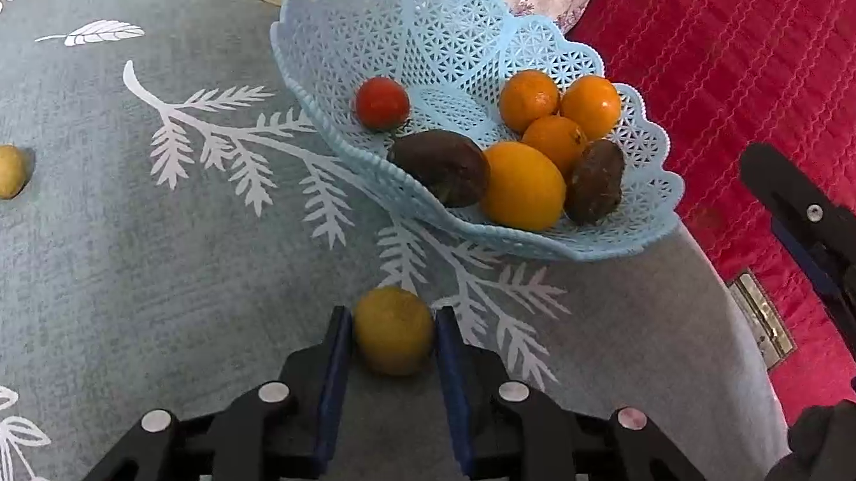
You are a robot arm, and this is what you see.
Question: Towing the small pale yellow fruit seen at (392,317) and the small red tomato seen at (381,102) away from the lens together, is the small pale yellow fruit seen at (392,317) the trailing one?
Answer: yes

Question: Dragging both straight at the camera, does the small red tomato seen at (381,102) reach it before the small pale yellow fruit seen at (392,317)?
Answer: no

